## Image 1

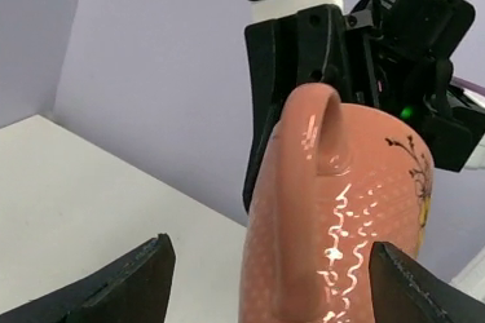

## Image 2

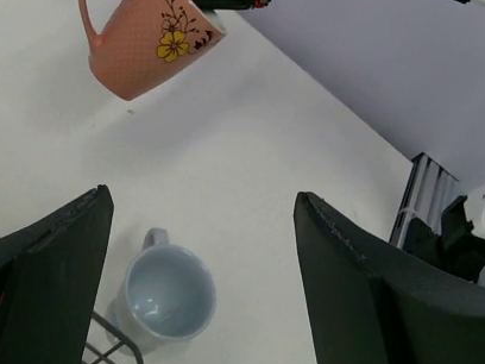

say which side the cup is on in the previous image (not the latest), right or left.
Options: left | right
right
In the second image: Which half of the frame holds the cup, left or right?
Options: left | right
left
